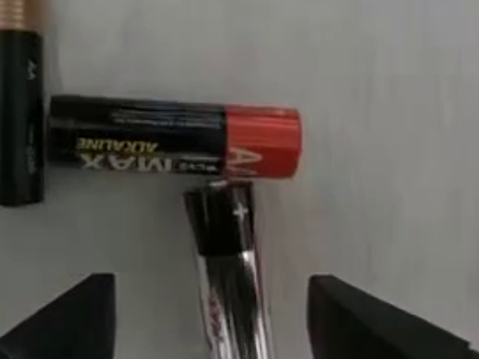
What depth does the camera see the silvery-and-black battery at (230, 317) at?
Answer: It's about 11.4 cm away.
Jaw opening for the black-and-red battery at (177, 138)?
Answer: Looks like 1.3 cm.
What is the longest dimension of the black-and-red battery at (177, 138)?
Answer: Around 4.6 cm long.
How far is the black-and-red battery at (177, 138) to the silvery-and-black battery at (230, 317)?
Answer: Close to 3.8 cm.
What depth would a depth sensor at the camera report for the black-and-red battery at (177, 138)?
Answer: Its depth is about 10.3 cm.
